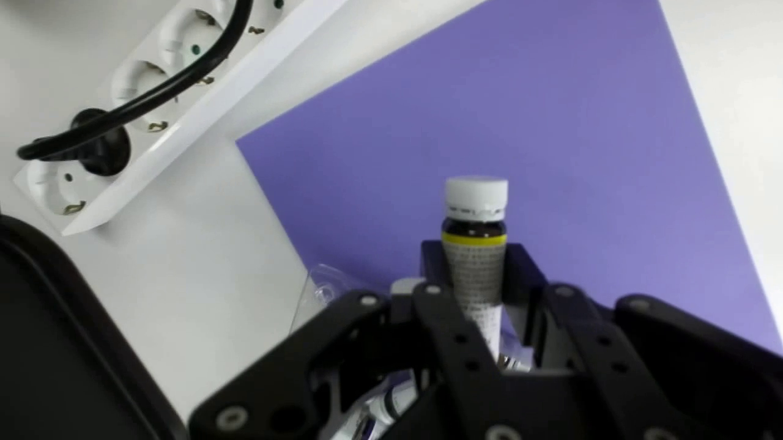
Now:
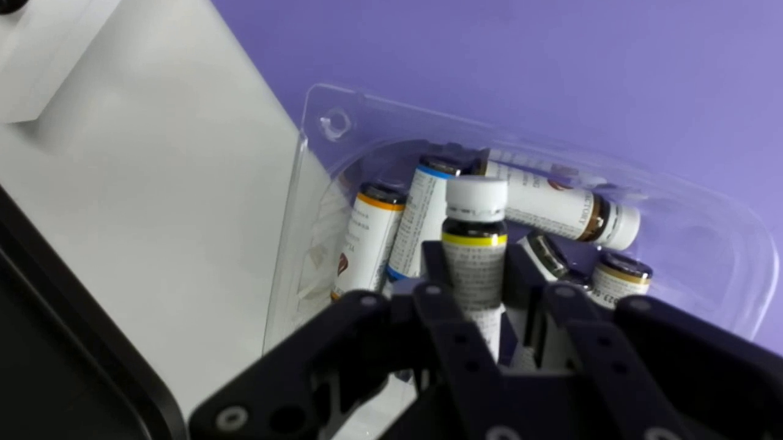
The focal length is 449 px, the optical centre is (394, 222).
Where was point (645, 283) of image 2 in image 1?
hidden
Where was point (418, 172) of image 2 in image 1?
hidden
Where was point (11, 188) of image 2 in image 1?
[81, 265]
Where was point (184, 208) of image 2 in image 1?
[211, 297]
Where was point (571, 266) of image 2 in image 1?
hidden
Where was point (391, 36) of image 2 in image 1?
[374, 205]
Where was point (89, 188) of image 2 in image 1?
[141, 274]
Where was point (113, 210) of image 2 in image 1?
[157, 291]
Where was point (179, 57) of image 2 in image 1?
[219, 196]
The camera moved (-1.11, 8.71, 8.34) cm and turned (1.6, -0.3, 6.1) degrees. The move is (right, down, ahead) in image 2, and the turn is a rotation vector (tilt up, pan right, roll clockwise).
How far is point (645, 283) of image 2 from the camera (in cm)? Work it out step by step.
Same point in image 1: hidden, so can't triangulate
Depth by eye ~ 20.6 cm
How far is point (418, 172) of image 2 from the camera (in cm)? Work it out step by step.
Same point in image 1: hidden, so can't triangulate
Depth by eye ~ 20.5 cm
